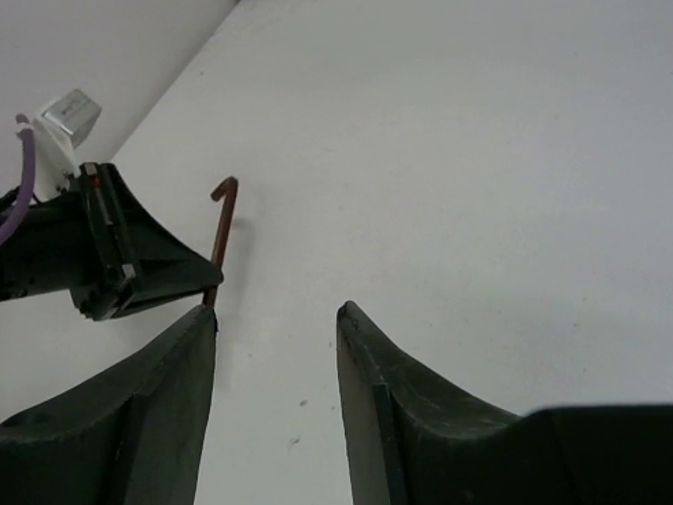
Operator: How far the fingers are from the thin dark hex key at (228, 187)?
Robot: 0.41 m.
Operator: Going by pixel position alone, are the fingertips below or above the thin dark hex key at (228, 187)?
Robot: Below.
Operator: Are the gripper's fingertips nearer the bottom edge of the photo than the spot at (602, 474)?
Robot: No.
